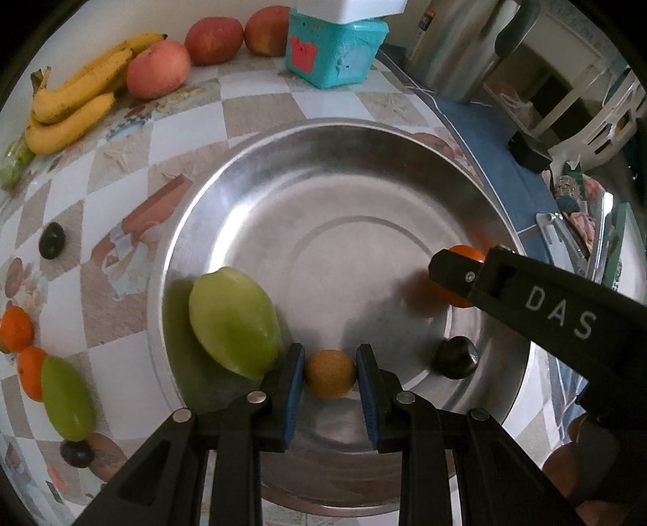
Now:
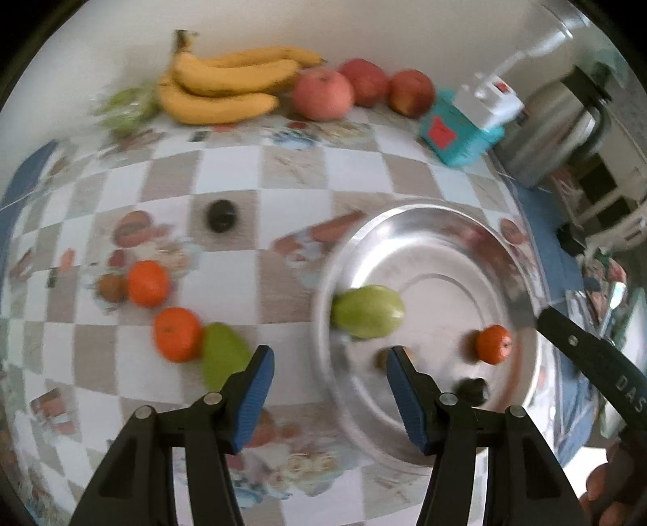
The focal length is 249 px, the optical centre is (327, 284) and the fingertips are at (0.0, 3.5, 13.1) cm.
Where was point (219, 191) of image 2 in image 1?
[58, 214]
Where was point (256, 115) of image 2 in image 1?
[98, 119]
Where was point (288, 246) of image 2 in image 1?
[103, 250]
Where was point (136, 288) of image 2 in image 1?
[5, 336]
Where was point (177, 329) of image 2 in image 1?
[25, 370]
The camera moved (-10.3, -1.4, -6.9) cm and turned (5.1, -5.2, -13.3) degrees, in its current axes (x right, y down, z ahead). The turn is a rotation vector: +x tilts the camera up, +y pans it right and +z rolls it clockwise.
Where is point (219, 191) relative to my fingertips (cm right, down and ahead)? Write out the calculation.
Match in image 1: (58, 214)
Lens distortion: too large to triangulate
Depth ≈ 20.6 cm
Right of the camera ≈ -10.2 cm
Down from the camera ≈ -8.7 cm
Offset = (right, down, depth) - fingertips = (-10.2, -8.7, 20.6) - (0.0, 3.5, 13.1) = (-10.2, -12.2, 7.5) cm
Between the fingers? no
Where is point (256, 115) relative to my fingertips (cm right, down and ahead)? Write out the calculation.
Match in image 1: (98, 119)
Lens distortion: too large to triangulate
Depth ≈ 23.2 cm
Right of the camera ≈ -8.3 cm
Down from the camera ≈ -19.8 cm
Offset = (right, down, depth) - fingertips = (-8.3, -19.8, 23.2) - (0.0, 3.5, 13.1) = (-8.3, -23.3, 10.1) cm
Between the fingers? no
